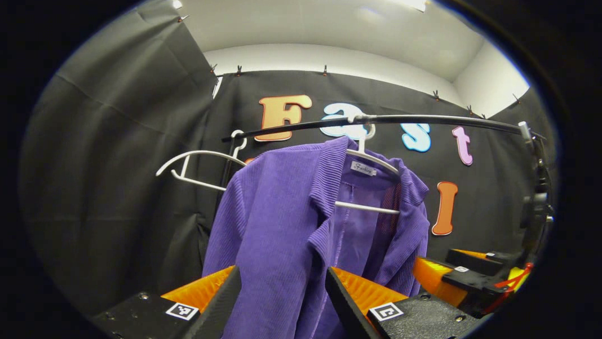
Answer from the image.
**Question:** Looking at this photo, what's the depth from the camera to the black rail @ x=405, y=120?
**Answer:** approx. 10.7 in

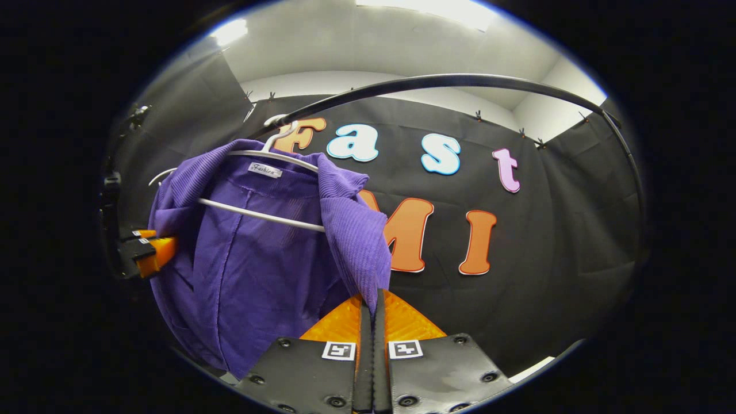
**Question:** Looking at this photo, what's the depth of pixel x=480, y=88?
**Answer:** approx. 57.4 in

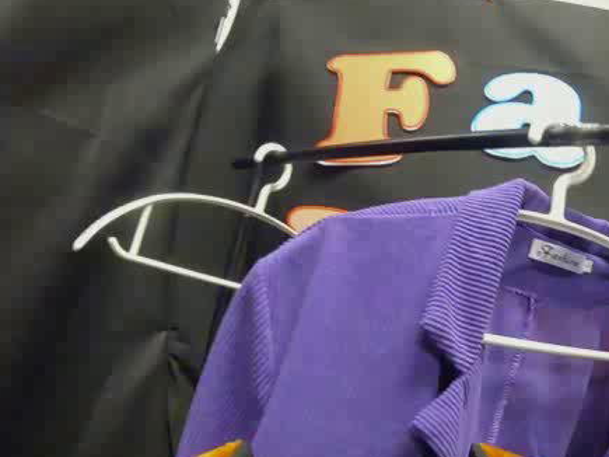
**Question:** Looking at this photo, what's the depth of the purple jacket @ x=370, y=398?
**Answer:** approx. 9.0 in

